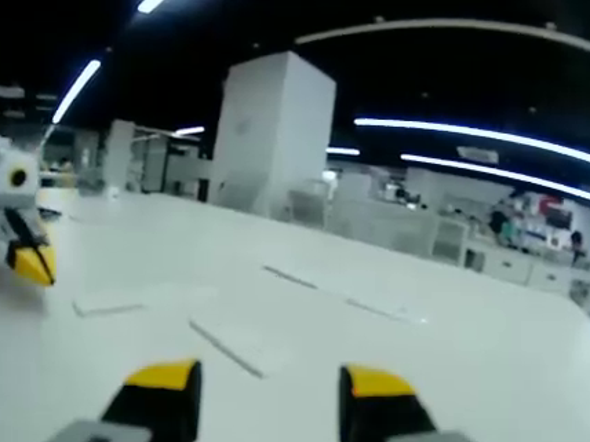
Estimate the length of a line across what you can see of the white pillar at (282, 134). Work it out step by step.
Actual size ≈ 140.7 cm
Endpoints: (219, 124), (328, 142)
Apparent size = √((328 − 219)² + (142 − 124)²) = 110 px
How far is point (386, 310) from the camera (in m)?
0.37
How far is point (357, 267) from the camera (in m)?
0.58
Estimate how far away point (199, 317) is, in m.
0.29
